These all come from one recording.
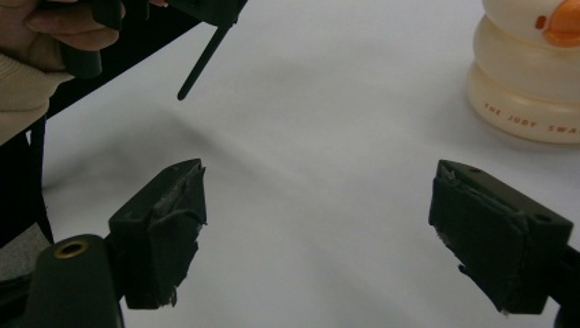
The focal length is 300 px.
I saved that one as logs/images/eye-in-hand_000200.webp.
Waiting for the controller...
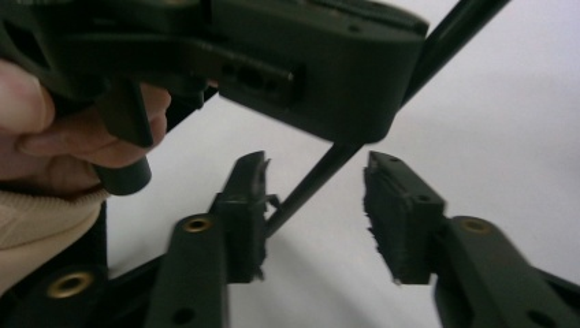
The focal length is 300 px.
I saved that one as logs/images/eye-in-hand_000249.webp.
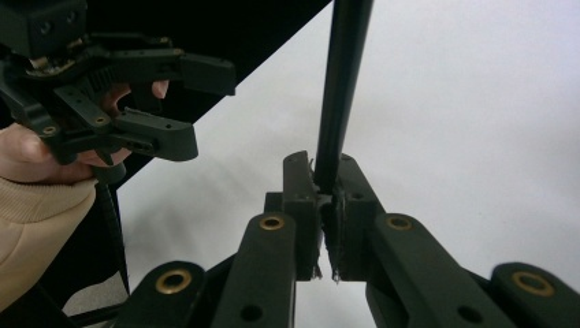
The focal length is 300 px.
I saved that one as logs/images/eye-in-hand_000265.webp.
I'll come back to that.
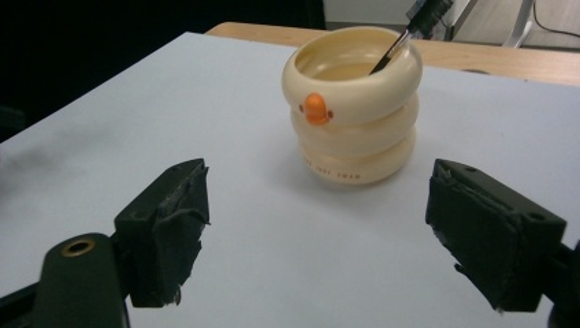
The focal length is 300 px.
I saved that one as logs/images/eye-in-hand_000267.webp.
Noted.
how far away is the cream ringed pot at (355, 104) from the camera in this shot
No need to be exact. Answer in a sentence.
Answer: In this image, the depth of the cream ringed pot at (355, 104) is roughly 189 mm.
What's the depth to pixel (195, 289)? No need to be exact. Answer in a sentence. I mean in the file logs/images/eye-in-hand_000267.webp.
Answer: Relative to the camera, pixel (195, 289) sits at a depth of 223 mm.
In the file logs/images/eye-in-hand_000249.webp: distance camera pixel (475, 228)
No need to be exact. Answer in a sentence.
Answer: The distance between the lens and pixel (475, 228) is 85 mm.
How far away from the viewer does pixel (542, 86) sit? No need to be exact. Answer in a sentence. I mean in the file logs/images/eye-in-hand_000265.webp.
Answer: The camera's distance to pixel (542, 86) comes out to 201 mm.
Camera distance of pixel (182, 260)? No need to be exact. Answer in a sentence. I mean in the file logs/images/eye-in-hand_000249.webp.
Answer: Pixel (182, 260) lies at roughly 71 mm from the camera.
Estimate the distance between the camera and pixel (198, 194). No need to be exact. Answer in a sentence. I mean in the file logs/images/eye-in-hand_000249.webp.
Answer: Pixel (198, 194) sits 306 mm from the camera.
